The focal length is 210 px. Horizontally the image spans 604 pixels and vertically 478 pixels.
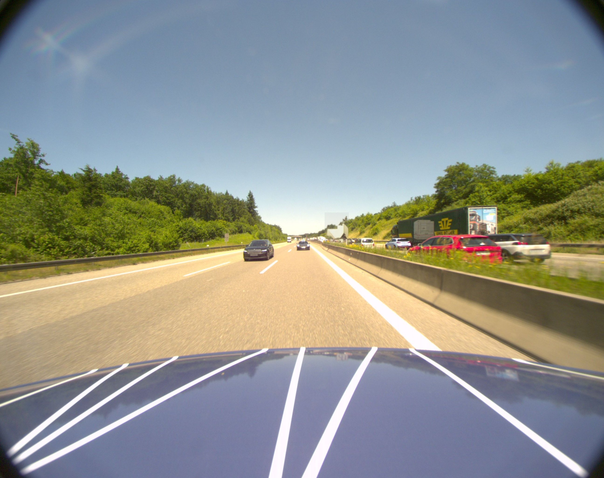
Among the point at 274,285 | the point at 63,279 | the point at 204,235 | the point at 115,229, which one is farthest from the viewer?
the point at 204,235

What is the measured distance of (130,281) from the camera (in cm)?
943

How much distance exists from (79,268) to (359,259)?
16.6 metres

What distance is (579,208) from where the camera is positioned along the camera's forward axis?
20364 mm

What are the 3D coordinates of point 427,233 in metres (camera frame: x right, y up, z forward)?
(14.44, 0.97, 24.71)

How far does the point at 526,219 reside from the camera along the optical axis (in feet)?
81.7

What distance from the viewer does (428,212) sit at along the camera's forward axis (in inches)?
2175

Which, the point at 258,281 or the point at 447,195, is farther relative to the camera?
the point at 447,195

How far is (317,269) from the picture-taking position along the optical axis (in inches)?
446

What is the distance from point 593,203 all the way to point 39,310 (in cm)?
3721

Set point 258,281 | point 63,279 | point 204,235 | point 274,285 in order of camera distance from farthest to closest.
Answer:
point 204,235 > point 63,279 > point 258,281 > point 274,285

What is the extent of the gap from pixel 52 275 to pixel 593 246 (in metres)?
35.3

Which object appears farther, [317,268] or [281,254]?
[281,254]

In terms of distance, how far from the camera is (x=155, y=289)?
7.66 meters

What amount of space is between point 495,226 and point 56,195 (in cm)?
3362

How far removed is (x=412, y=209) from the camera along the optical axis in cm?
6491

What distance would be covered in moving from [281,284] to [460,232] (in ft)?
63.2

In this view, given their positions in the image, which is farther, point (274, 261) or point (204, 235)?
point (204, 235)

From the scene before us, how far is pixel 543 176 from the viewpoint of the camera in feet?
88.5

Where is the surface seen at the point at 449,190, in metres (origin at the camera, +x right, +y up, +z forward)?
(32.58, 11.32, 47.34)

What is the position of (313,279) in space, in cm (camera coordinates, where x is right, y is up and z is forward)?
(41, -156, 870)

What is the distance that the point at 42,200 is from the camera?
1440cm

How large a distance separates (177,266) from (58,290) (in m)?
6.50
